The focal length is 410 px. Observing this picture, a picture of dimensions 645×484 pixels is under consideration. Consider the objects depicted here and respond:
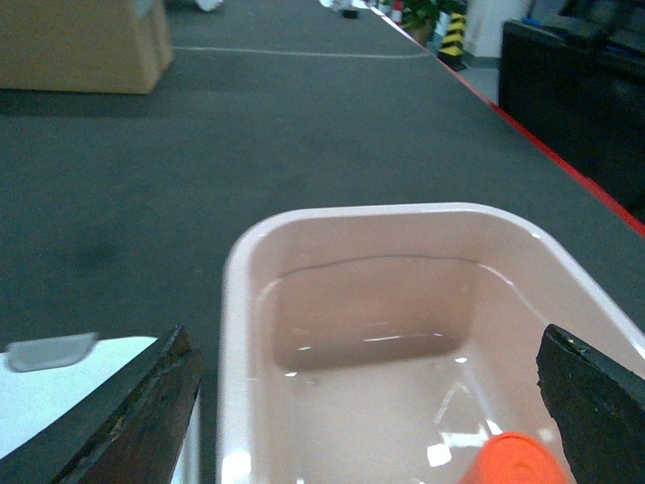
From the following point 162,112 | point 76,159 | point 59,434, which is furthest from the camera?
point 162,112

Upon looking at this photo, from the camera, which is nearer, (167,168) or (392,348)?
(392,348)

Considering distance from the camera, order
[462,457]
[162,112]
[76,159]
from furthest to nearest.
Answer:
1. [162,112]
2. [76,159]
3. [462,457]

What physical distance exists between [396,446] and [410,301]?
11.8 cm

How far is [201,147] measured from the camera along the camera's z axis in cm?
71.8

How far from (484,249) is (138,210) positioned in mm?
455

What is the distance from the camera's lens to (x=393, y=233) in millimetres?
314

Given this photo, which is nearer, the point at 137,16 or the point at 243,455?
the point at 243,455

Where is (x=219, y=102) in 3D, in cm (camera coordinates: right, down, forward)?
(-24.3, -33.0, 89.5)

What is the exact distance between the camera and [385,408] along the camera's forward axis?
348mm

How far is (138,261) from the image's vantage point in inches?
18.89

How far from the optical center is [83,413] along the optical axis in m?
0.068

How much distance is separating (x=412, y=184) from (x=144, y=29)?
602 millimetres

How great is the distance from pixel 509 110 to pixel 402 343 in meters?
0.880

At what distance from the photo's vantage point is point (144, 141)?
0.717 m

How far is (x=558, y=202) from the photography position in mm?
678

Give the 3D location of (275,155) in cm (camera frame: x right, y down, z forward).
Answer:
(-9.4, -16.9, 71.8)

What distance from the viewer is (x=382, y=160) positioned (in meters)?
0.741

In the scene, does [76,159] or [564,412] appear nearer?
[564,412]

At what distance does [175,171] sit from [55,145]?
8.79 inches

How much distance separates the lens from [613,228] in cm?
62.9

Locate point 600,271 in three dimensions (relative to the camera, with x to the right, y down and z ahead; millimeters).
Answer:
(364, 28, 538)

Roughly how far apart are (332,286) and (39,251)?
0.375m
